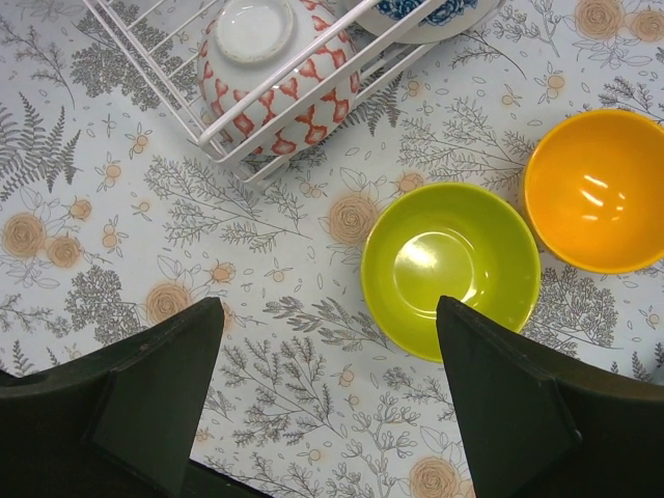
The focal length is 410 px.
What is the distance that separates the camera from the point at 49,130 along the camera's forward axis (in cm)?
35.9

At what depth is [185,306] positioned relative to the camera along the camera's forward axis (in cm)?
34.3

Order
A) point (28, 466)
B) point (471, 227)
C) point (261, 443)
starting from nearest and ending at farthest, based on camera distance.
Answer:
point (28, 466) → point (471, 227) → point (261, 443)

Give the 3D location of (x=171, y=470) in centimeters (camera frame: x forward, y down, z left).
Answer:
(10.3, 5.5, 4.1)

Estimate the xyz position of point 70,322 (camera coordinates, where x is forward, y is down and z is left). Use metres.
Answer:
(0.348, 0.059, 0.226)

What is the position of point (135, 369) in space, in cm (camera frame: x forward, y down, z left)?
(8.4, 2.4, 4.1)

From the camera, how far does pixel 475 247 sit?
0.293m

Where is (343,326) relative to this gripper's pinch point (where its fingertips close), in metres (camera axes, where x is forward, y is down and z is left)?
(0.184, 0.040, -0.011)

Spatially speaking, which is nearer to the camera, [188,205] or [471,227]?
[471,227]

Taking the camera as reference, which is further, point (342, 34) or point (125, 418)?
point (342, 34)

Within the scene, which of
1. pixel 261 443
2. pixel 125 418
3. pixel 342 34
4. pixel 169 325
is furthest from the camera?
pixel 261 443

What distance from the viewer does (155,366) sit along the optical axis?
0.094 meters

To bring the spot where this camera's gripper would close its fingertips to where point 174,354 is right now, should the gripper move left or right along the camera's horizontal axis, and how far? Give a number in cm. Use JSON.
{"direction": "left", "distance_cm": 3.9}

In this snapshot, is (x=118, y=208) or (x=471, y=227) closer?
(x=471, y=227)

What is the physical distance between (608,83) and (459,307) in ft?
1.043

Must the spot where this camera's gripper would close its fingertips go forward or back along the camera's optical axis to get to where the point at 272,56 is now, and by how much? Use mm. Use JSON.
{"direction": "forward", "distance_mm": 88}

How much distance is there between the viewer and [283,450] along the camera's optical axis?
0.331 metres

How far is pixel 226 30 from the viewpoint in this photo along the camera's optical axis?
0.243 meters

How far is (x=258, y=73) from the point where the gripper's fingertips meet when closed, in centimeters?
16.1

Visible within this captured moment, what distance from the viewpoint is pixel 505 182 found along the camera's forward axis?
0.332 meters

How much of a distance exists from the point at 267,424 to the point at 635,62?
0.423 m

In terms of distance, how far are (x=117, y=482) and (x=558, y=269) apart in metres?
0.334

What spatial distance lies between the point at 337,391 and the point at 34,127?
1.160 feet

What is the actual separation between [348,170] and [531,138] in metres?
0.153

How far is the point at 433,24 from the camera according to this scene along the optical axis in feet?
0.883

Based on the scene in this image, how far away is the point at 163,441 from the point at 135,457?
1.4cm

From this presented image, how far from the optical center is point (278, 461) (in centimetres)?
33.1
